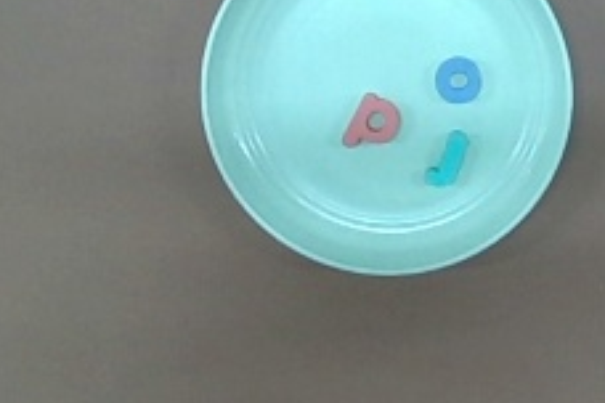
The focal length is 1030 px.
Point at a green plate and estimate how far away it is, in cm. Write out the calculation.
Position in the image: (388, 96)
Edge pixels: (202, 92), (571, 92)
Size in the image = 571 - 202 = 369 px
Physical size ≈ 19.7 cm
Distance from the camera = focal length * physical size / size in the image = 1030 * 19.7 / 369 = 55.0 cm
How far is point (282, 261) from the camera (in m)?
0.587
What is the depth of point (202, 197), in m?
0.582
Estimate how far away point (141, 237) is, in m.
0.585
